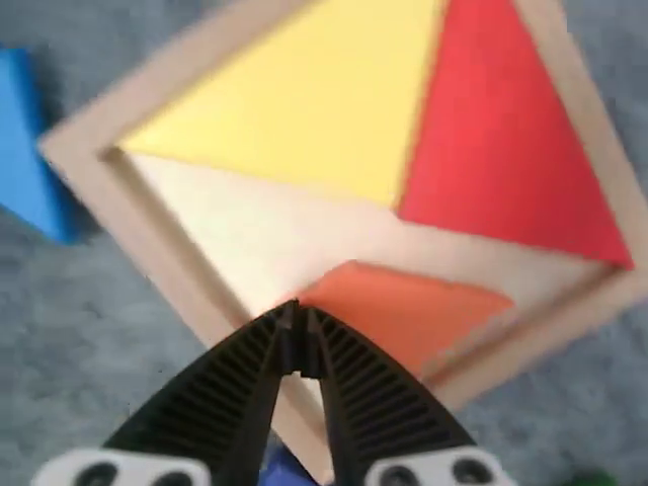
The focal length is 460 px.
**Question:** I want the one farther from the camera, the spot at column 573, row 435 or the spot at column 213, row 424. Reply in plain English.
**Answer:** The spot at column 573, row 435 is the more distant one.

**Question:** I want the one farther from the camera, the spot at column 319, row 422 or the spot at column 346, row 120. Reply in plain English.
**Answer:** The spot at column 319, row 422 is the more distant one.

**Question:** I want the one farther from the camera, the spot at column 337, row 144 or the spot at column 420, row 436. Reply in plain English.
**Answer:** The spot at column 337, row 144 is the more distant one.

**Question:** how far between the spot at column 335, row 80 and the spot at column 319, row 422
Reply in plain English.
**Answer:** I get 0.100 metres.

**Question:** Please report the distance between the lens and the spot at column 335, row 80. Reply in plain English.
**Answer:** 0.110 metres, roughly.

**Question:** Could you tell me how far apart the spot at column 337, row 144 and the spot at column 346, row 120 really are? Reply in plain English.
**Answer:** Best guess: 0.006 metres.

